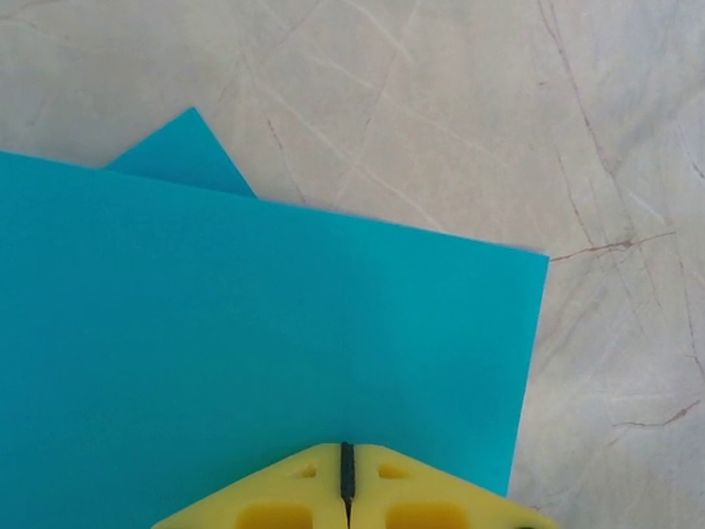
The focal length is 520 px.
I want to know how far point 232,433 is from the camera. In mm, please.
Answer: Point 232,433 sits about 82 millimetres away.
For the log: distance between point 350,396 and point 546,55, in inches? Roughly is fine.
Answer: I get 3 inches.
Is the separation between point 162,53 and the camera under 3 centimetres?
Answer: no
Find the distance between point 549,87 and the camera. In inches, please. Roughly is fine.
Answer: Somewhere near 4 inches.
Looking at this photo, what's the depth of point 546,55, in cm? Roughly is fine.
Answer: It's roughly 9 centimetres from the lens.
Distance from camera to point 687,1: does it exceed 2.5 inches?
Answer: yes
